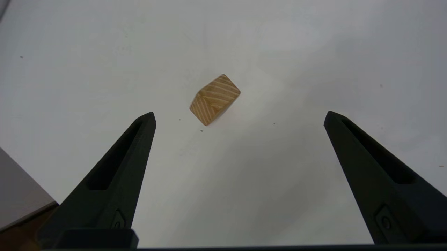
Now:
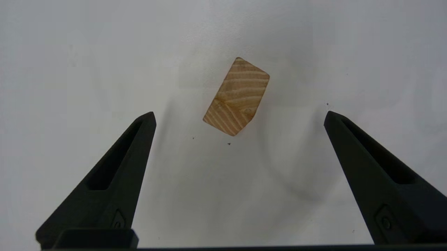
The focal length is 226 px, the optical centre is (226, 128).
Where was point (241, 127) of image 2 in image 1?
[211, 118]
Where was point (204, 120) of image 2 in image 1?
[190, 108]
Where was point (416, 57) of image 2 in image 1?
[337, 108]
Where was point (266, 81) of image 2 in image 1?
[236, 94]
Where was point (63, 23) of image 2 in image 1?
[126, 22]
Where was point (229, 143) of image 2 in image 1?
[202, 130]
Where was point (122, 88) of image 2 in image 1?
[146, 71]
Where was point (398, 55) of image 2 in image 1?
[326, 104]
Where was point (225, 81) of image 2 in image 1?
[208, 85]
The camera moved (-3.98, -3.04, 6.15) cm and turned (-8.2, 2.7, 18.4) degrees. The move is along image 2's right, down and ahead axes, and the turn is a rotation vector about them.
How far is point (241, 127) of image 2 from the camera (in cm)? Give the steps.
Same point in image 1: (211, 118)
Lens distortion: small
Without the rotation = (211, 118) rotated by (8.2, -2.7, -18.4) degrees = (192, 93)
Disparity in x = 192 - 241 = -49 px
Pixels from centre = 192 - 226 = -34 px
Depth = (focal length * move right - pixels from centre * move ahead) / disparity = (226 * (-3.98) - (-34) * 6.15) / (-49) = (-899.48 - (-209.1)) / (-49) = -690.38 / (-49) = 14.1 cm
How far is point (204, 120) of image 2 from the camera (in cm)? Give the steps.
Same point in image 1: (190, 108)
Lens distortion: small
Without the rotation = (190, 108) rotated by (8.2, -2.7, -18.4) degrees = (168, 90)
Disparity in x = 168 - 204 = -36 px
Pixels from centre = 168 - 226 = -58 px
Depth = (focal length * move right - pixels from centre * move ahead) / disparity = (226 * (-3.98) - (-58) * 6.15) / (-36) = (-899.48 - (-356.7)) / (-36) = -542.78 / (-36) = 15.1 cm
